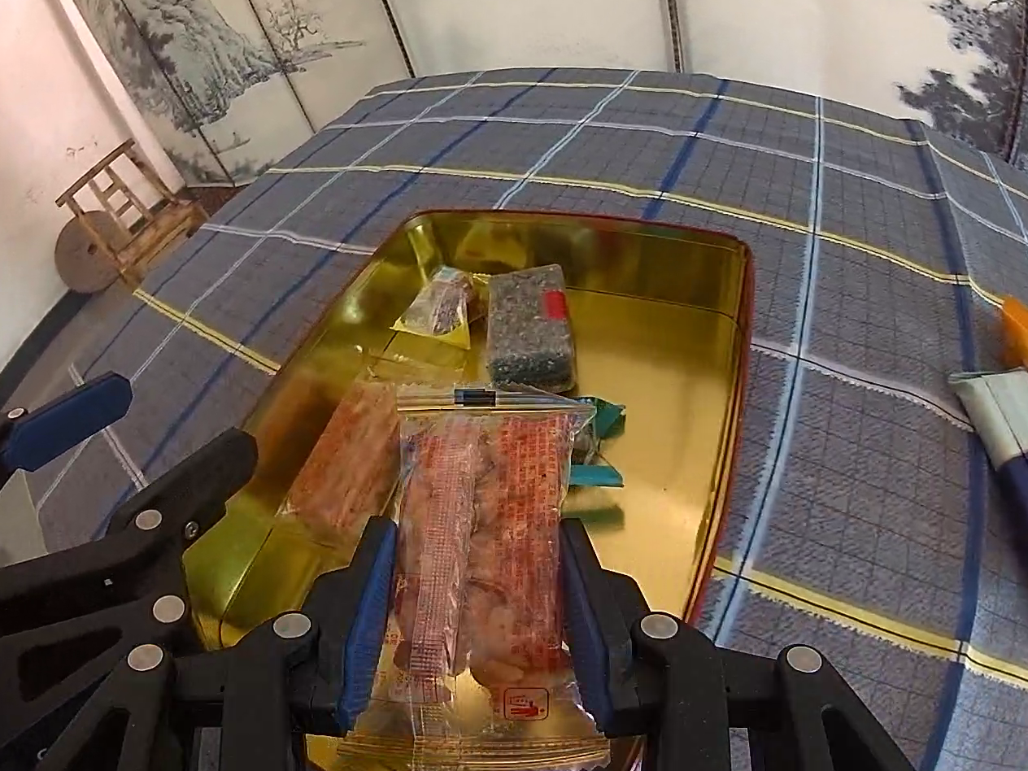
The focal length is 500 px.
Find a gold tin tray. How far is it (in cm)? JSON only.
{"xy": [682, 371], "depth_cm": 20.5}
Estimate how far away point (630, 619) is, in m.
0.08
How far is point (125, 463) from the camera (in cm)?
27.0
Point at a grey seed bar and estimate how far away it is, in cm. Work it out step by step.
Position in the image: (528, 326)
Edge pixels: (486, 331), (570, 327)
Size in pixels = √((570 − 486)² + (331 − 327)²) = 84 px
Physical size ≈ 3.5 cm
Depth = focal length × physical size ÷ size in pixels = 500 × 3.5 ÷ 84 = 20.8 cm
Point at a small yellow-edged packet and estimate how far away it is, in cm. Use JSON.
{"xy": [442, 310], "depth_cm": 23.9}
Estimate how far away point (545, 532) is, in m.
0.11
